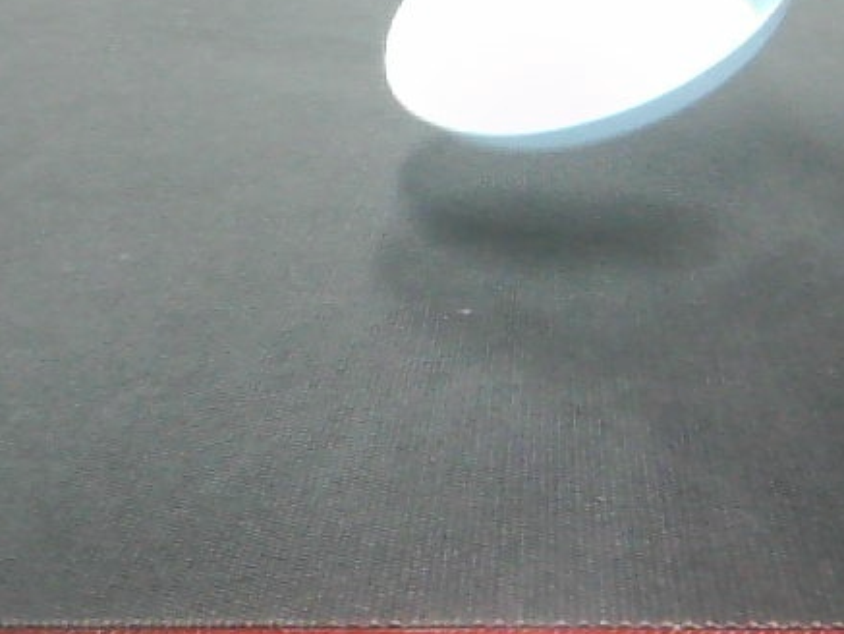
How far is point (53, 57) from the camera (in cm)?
68.9
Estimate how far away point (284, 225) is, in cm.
42.8
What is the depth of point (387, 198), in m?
0.455
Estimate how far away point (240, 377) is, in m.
0.321
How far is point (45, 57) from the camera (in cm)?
68.9
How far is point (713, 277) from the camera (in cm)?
37.3
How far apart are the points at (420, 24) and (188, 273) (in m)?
0.158
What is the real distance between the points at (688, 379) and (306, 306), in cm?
14.9
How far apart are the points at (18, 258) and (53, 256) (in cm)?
1.4
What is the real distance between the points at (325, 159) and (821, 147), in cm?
26.1
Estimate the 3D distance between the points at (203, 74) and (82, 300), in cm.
30.3
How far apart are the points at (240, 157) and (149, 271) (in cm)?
12.6
